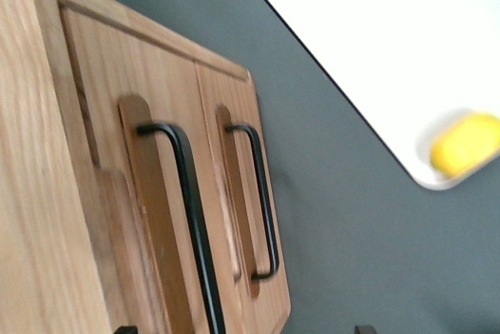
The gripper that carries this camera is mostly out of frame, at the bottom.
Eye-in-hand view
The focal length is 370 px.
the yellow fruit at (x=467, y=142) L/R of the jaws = right
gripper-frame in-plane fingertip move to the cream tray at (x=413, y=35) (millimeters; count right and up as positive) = +180, +216
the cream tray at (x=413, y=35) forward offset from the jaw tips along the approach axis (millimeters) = 297
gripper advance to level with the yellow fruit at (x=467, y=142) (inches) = 9.7
